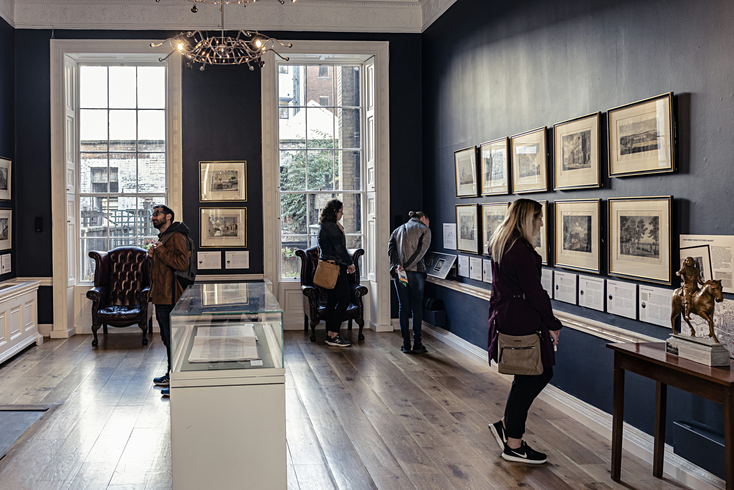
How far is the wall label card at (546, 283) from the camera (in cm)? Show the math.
Edge pixels: (550, 269), (550, 297)
Real span ≈ 23.0 cm
Span in pixels = 297 − 269 = 28 px
Focal length ≈ 580 px
Depth = focal length × real span / span in pixels = 580 × 23.0 / 28 = 476.4 cm
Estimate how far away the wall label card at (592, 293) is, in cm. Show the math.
Edge pixels: (592, 276), (592, 308)
Real span ≈ 22.9 cm
Span in pixels = 308 − 276 = 32 px
Depth = focal length × real span / span in pixels = 580 × 22.9 / 32 = 415.1 cm
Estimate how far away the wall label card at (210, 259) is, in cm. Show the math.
Edge pixels: (197, 260), (221, 260)
Real span ≈ 31.8 cm
Span in pixels = 221 − 197 = 24 px
Depth = focal length × real span / span in pixels = 580 × 31.8 / 24 = 768.5 cm
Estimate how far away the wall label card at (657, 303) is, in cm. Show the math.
Edge pixels: (656, 287), (656, 324)
Real span ≈ 22.8 cm
Span in pixels = 324 − 287 = 37 px
Depth = focal length × real span / span in pixels = 580 × 22.8 / 37 = 357.4 cm
